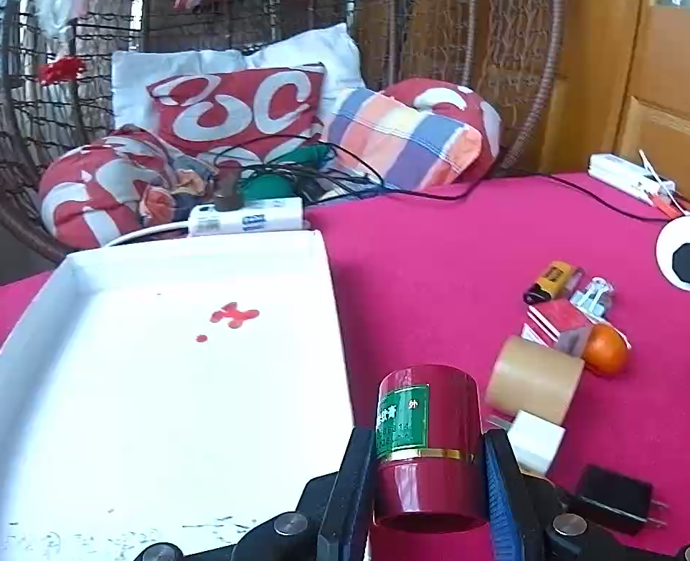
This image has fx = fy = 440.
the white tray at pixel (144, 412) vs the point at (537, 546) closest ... The point at (537, 546).
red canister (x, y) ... (427, 450)
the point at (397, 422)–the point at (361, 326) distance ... 24 cm.
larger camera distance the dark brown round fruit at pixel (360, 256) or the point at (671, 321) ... Not in frame.
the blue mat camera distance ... Not in this picture.
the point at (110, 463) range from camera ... 22 cm.
